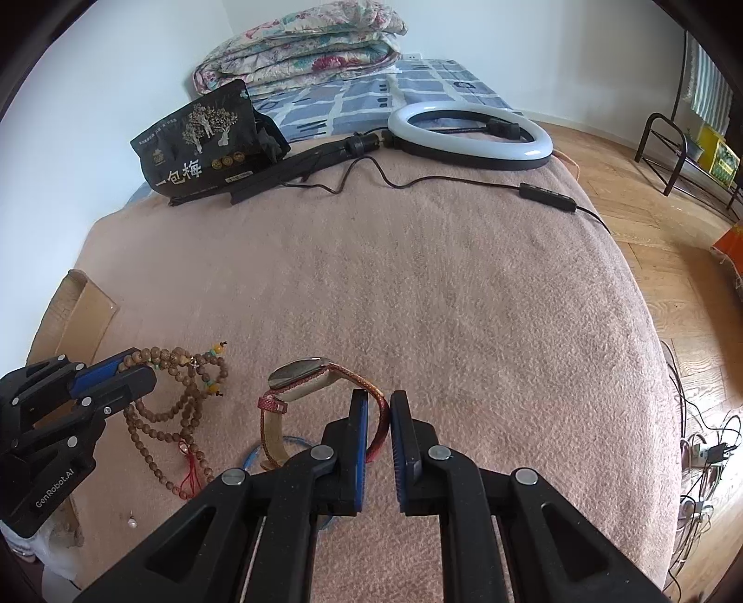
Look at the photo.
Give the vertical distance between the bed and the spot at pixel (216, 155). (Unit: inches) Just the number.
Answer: 2.6
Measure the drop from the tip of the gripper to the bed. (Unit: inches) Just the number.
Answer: 2.0
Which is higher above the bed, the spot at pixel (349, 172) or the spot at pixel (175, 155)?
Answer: spot at pixel (175, 155)
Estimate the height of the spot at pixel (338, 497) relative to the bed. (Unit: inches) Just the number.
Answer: 4.0
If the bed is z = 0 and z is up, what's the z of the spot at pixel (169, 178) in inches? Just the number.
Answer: 2.3
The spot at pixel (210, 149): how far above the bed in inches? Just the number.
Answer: 3.0
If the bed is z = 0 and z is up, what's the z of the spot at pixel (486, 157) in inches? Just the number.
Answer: 0.7
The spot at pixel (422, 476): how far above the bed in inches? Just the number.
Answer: 3.6
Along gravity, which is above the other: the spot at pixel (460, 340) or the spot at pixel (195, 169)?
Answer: spot at pixel (195, 169)
